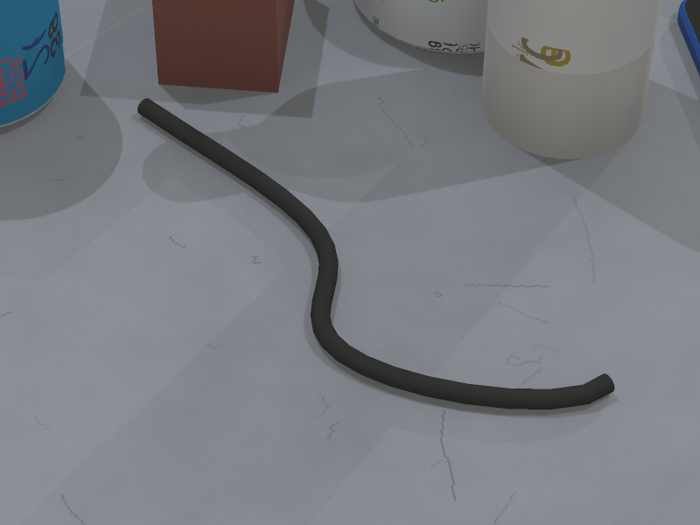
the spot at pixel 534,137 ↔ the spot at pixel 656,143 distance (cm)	4.6
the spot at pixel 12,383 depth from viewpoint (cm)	66.1
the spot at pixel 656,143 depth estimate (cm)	74.2
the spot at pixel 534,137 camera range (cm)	73.2
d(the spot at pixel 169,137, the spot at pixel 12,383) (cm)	12.4
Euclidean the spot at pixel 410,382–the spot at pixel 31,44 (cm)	18.7
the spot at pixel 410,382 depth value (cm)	65.5
